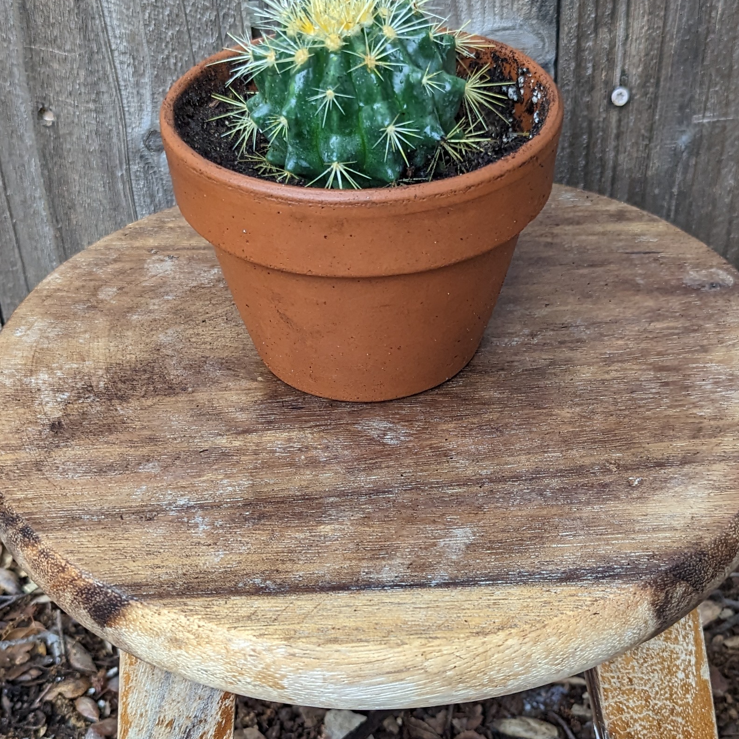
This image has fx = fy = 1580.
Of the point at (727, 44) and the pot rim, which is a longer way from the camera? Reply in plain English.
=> From the camera's viewpoint, the farther of the point at (727, 44) and the pot rim is the point at (727, 44).
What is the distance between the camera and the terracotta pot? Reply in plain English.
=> Looking through the camera, the terracotta pot is about 460 millimetres away.
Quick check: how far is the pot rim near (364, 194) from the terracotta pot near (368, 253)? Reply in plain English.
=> In the real scene, the pot rim near (364, 194) and the terracotta pot near (368, 253) are separated by 19 millimetres, point to point.
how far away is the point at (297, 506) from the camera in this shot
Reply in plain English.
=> Looking through the camera, the point at (297, 506) is about 476 millimetres away.
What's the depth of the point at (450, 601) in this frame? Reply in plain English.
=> The point at (450, 601) is at a depth of 444 millimetres.
